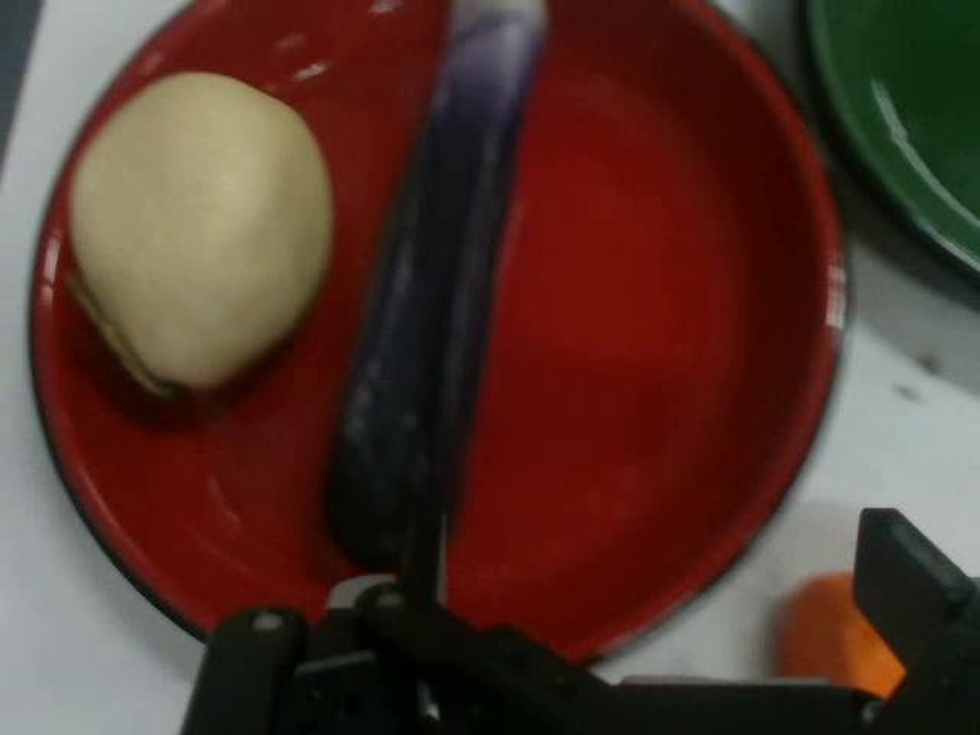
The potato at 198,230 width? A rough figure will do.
roughly 8 cm
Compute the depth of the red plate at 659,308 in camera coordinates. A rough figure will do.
Close to 30 cm.
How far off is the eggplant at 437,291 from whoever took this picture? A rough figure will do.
It's about 27 cm away.
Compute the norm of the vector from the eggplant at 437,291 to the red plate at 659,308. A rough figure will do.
~8 cm
